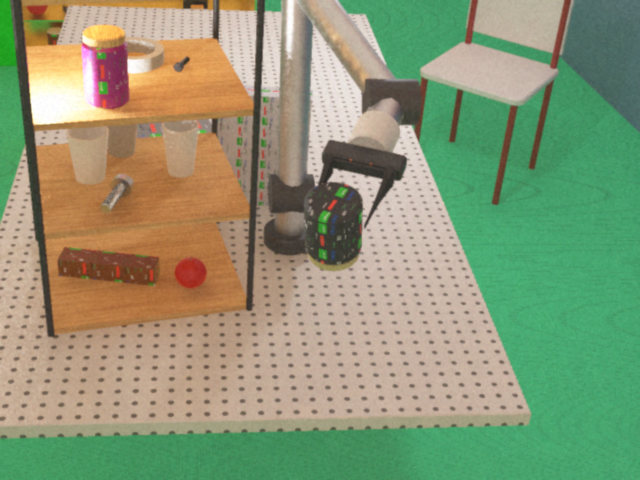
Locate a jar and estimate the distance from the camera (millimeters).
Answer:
(333, 225), 1389 millimeters

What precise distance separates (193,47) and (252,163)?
0.298m

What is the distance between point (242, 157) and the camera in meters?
2.075

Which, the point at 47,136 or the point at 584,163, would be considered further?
the point at 584,163

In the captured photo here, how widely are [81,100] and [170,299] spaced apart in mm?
425

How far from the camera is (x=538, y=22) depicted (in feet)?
12.583

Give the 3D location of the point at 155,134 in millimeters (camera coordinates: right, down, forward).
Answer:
(-395, -253, 2319)

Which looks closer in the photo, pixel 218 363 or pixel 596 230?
pixel 218 363

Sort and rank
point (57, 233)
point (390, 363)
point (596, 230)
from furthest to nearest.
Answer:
point (596, 230) → point (390, 363) → point (57, 233)

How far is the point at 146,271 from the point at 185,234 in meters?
0.196

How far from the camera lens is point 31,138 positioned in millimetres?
1499

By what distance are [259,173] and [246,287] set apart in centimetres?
32.1

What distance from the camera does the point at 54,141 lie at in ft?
7.616

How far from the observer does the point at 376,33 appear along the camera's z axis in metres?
5.342

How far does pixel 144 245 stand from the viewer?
1954mm

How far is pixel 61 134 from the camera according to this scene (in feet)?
7.723

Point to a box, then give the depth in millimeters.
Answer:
(108, 266), 1824 millimeters

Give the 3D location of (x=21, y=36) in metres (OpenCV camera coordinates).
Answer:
(-0.435, -0.297, 1.409)

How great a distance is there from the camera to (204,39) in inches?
72.22
